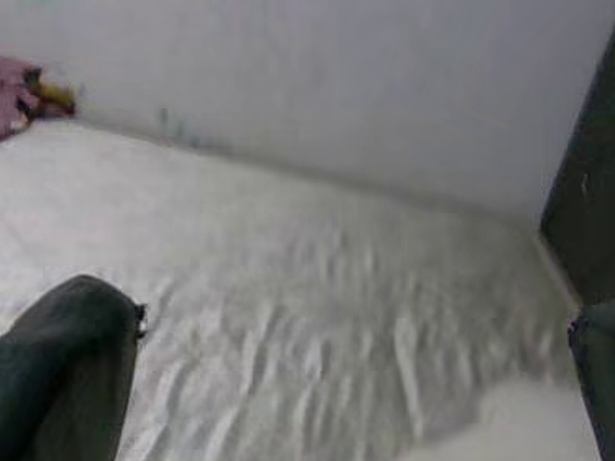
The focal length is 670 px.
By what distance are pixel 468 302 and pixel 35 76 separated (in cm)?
101.2

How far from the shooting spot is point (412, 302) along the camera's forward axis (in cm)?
102.7

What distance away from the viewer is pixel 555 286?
1.178 metres

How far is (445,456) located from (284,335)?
1.293ft

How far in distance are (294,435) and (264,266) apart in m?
0.381

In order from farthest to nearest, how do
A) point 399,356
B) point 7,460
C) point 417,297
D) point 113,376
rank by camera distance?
point 417,297 > point 399,356 > point 113,376 > point 7,460

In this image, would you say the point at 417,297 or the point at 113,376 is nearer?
the point at 113,376

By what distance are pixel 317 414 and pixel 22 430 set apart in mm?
714

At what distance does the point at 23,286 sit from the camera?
0.861 metres

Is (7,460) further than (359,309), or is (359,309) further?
(359,309)

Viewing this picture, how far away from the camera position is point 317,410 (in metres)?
0.750

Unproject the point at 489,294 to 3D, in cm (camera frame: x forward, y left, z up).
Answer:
(110.6, -30.2, -10.9)

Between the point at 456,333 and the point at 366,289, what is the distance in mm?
155

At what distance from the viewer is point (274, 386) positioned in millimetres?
775

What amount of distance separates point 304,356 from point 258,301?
0.133 meters

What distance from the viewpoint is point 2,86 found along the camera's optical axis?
1.422 m

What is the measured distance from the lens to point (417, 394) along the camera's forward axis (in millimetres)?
819

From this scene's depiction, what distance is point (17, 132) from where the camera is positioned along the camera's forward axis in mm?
1346

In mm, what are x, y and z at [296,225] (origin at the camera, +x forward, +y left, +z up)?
(1206, 22, 5)

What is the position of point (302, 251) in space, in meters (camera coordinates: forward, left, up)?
(1.114, 0.009, -0.039)

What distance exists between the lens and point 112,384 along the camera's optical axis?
0.284 ft

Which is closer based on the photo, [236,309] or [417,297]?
[236,309]

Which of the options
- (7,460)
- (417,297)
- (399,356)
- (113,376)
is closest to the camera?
(7,460)
